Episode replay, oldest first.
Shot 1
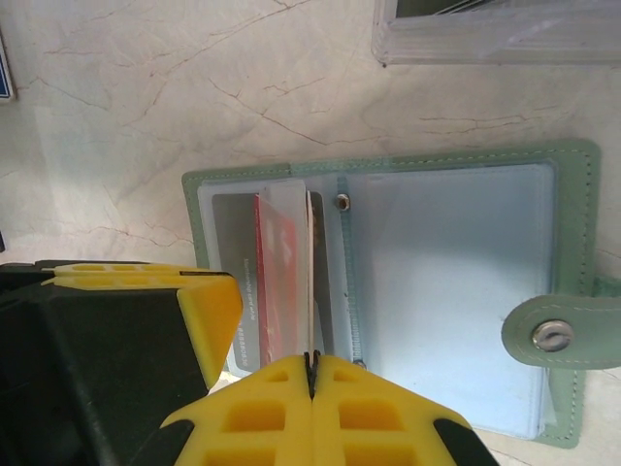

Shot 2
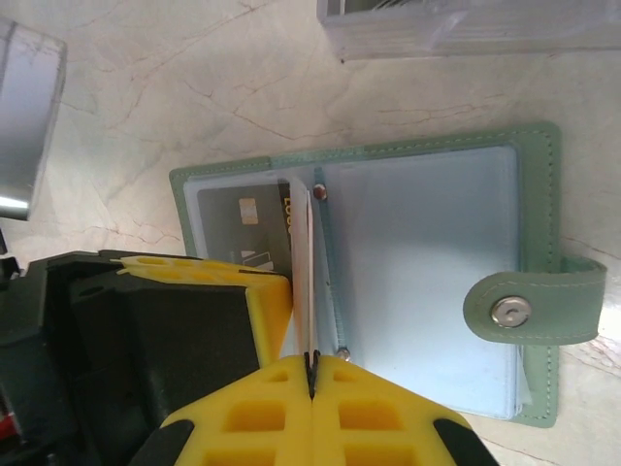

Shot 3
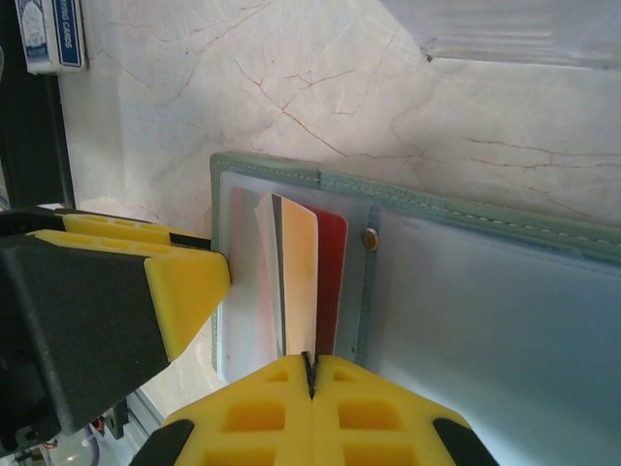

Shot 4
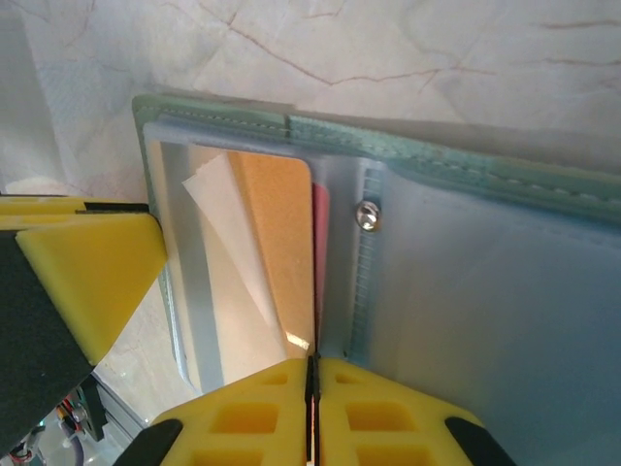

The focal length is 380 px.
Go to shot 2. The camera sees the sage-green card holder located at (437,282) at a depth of 139 millimeters.
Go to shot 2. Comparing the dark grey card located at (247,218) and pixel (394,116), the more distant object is the dark grey card located at (247,218).
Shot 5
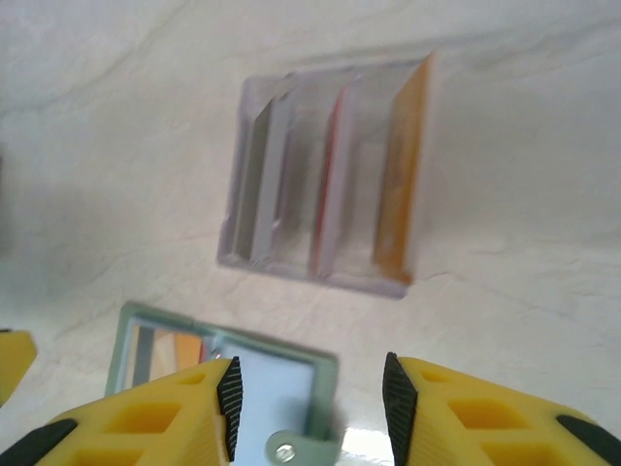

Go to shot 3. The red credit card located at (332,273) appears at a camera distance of 121 millimeters.
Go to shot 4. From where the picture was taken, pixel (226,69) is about 91 millimeters away.
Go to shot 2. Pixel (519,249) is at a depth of 122 millimeters.
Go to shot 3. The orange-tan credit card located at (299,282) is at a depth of 125 millimeters.
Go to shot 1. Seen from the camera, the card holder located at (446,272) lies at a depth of 136 millimeters.
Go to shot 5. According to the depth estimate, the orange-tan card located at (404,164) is 170 millimeters from the camera.
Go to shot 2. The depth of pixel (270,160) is 160 millimeters.
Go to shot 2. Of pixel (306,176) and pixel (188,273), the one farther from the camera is pixel (306,176).
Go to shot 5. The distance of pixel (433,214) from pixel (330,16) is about 143 millimeters.
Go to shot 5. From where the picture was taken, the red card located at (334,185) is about 179 millimeters away.
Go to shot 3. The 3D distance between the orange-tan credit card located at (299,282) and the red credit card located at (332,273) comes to 12 millimeters.
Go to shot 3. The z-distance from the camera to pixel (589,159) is 73 millimeters.
